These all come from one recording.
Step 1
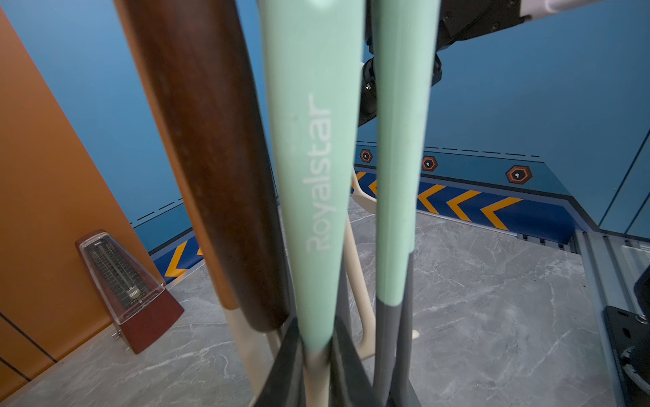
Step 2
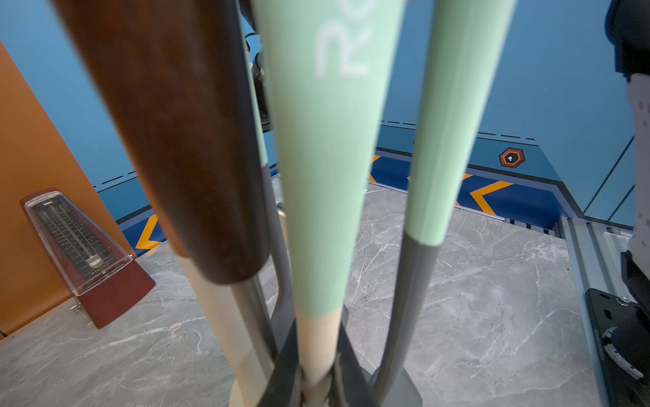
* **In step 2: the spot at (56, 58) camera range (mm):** 347
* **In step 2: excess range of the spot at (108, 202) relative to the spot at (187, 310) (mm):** 67
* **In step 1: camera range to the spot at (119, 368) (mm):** 383
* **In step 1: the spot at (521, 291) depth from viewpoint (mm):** 407
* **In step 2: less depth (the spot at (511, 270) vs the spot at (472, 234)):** spot at (511, 270)
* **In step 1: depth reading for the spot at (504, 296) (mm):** 403
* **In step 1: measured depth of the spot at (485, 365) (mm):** 322
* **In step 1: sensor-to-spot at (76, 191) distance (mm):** 404
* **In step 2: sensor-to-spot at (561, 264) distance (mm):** 409
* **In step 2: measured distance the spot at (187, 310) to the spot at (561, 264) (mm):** 663
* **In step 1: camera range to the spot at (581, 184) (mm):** 477
